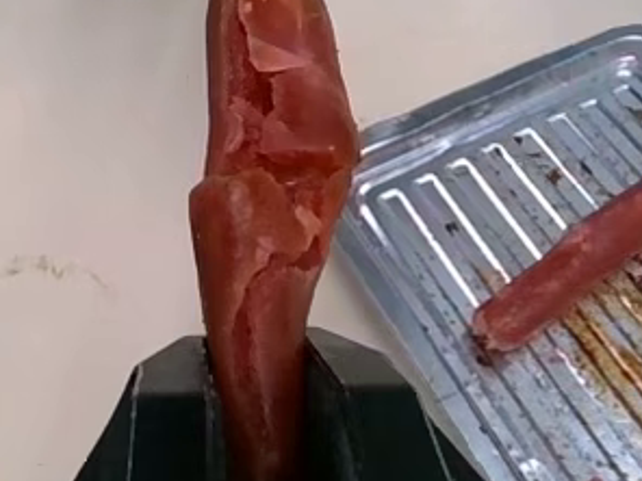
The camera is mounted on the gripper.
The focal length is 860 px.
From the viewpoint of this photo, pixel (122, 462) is 3 inches away.
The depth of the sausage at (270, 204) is 3 inches.
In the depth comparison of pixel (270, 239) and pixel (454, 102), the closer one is pixel (270, 239).
